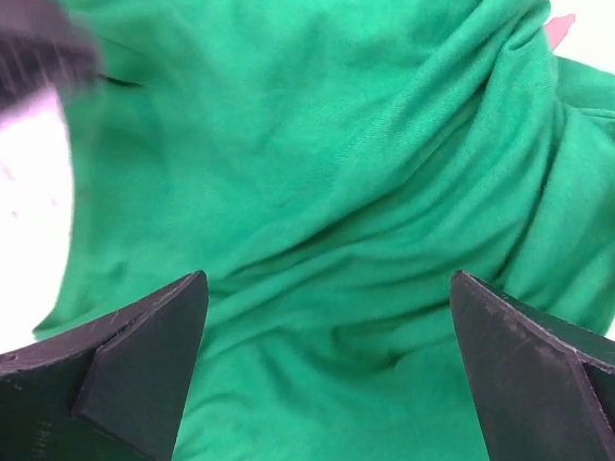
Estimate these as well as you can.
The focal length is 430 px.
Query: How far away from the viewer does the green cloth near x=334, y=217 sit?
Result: 0.173 metres
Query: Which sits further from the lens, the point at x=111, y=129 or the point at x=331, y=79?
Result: the point at x=111, y=129
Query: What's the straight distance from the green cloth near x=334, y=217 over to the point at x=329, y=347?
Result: 0.060 metres
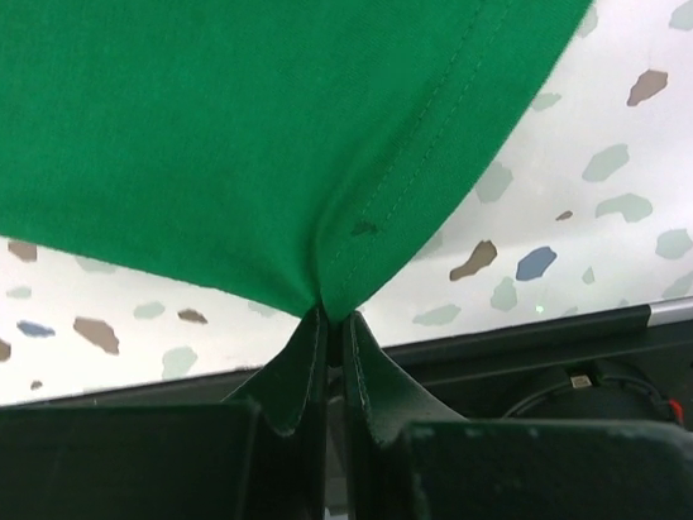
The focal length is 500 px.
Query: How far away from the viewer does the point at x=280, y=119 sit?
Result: 0.134 metres
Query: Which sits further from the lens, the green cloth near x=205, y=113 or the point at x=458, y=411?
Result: the green cloth near x=205, y=113
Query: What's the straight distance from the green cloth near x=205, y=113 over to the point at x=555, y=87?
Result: 0.093 metres
